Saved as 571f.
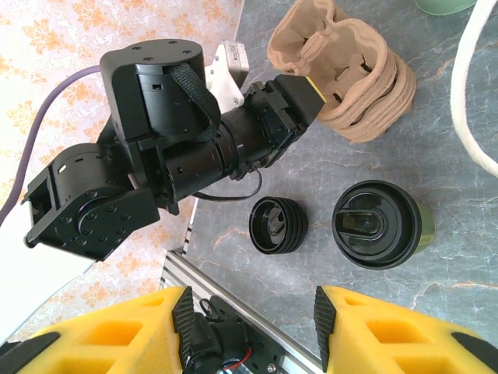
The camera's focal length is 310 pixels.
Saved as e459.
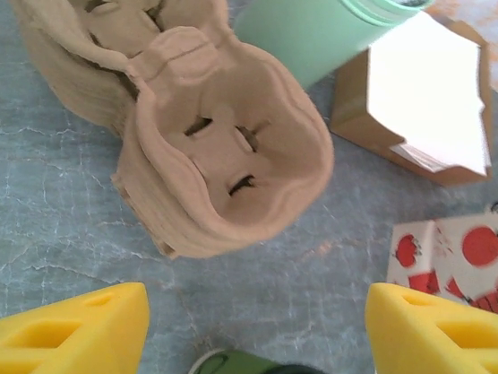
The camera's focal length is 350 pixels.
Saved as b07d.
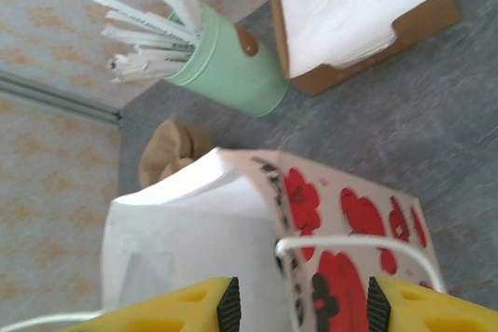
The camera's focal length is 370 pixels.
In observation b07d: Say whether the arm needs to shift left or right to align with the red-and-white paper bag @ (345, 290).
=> That's right.
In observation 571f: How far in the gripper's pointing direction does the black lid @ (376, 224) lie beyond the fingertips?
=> It's 17.6 centimeters.
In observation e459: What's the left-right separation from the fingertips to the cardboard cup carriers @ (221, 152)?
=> It comes to 2.3 centimeters left.
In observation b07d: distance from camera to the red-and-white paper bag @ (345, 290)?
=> The red-and-white paper bag @ (345, 290) sits about 21.2 centimeters away.
